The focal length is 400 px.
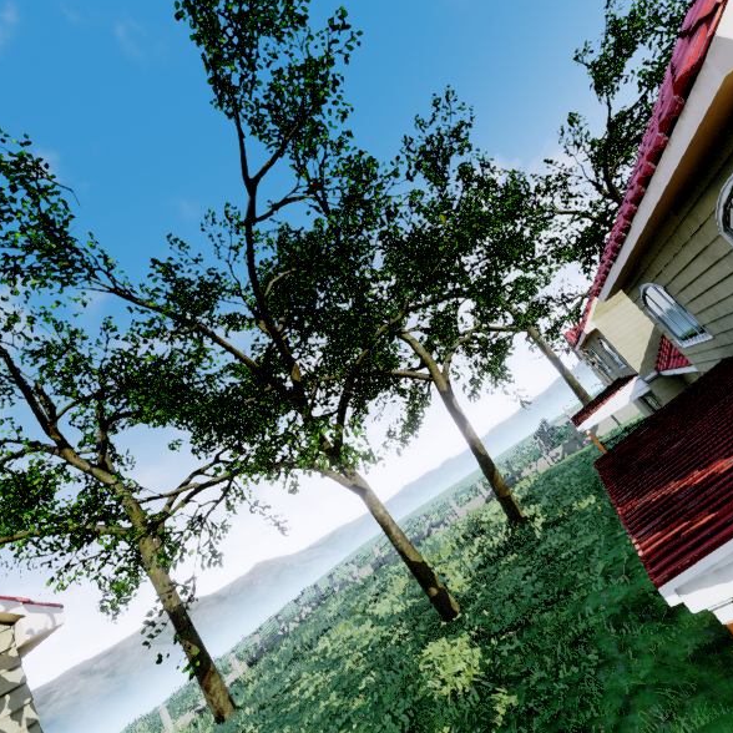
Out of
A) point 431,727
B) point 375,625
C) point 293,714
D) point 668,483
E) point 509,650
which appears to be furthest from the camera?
point 375,625

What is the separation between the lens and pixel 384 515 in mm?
16818

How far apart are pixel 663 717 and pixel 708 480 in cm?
473

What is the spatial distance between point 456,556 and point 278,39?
2872cm

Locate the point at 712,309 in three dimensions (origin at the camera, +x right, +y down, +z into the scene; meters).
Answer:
(5.99, -0.97, 6.73)

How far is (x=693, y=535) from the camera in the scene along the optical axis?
3370 millimetres

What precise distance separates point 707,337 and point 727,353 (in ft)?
1.50

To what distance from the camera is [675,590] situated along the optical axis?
124 inches

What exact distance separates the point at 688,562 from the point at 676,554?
0.21m

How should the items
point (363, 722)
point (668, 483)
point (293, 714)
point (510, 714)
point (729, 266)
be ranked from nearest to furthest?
point (668, 483), point (729, 266), point (510, 714), point (363, 722), point (293, 714)

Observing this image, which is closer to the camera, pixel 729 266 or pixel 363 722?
pixel 729 266

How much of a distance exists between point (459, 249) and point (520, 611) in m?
14.0

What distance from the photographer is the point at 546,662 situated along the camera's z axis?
8.87m

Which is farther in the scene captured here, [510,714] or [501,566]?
[501,566]

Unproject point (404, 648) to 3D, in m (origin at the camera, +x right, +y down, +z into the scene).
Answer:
(1.50, 10.99, 15.17)

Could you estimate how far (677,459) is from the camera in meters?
5.13

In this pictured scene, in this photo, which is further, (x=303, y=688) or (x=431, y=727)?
(x=303, y=688)

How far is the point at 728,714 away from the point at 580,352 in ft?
155

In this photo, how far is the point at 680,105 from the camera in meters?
3.48

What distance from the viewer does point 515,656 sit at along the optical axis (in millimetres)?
9807

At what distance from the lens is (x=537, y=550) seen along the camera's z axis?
52.8 feet

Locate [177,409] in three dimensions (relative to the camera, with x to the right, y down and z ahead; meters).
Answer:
(-8.55, 2.00, 18.39)

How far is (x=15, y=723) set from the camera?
16.8ft
